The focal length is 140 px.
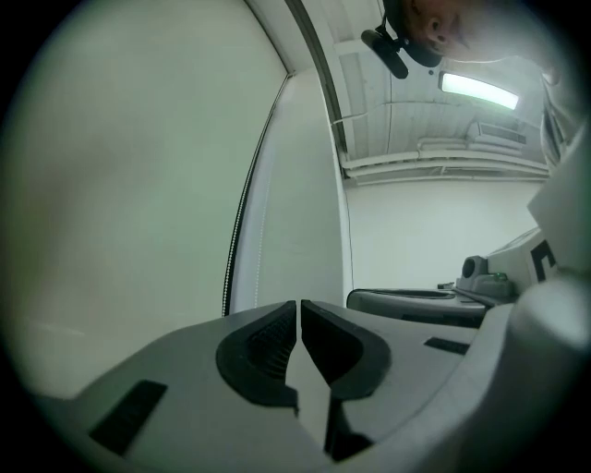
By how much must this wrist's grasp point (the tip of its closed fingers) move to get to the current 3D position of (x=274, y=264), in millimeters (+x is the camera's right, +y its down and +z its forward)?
(-50, 2, 143)

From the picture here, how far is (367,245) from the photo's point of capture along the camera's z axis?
153.9 cm

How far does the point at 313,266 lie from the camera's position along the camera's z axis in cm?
22.0

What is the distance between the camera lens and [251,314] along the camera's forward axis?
3.14 inches

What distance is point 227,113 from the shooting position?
23.9cm

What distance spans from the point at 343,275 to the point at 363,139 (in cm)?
193.4

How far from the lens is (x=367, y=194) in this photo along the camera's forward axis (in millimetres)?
1735

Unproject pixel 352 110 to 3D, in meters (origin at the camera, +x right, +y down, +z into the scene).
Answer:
(0.580, -1.319, 1.126)

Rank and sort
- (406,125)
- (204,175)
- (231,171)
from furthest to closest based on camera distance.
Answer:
(406,125) → (231,171) → (204,175)

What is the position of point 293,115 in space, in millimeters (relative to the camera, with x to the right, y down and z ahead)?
(-15, -426, 405)

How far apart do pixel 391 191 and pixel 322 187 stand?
6.190ft

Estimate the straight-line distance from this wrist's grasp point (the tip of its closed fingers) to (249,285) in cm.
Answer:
19.0

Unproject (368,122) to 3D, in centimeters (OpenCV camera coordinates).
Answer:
(81.1, -127.9, 122.6)

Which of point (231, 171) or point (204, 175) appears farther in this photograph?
point (231, 171)

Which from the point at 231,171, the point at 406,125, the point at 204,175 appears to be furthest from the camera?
the point at 406,125

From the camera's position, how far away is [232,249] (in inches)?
10.82

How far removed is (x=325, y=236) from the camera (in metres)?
0.227

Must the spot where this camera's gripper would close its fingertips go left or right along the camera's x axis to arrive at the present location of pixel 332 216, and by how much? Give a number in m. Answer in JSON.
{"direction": "right", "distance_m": 0.053}

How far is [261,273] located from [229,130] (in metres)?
0.319

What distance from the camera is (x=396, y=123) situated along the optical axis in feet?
3.759

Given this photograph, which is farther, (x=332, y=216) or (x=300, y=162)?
(x=300, y=162)

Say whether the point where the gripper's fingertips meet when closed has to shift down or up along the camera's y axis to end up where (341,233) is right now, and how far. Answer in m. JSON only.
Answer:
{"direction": "up", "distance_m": 0.056}

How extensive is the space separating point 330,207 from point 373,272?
1.493 m

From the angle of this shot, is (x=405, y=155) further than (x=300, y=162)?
Yes

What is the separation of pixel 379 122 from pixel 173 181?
1.942 m

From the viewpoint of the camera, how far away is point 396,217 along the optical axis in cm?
150.6

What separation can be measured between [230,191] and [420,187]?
88.05 inches
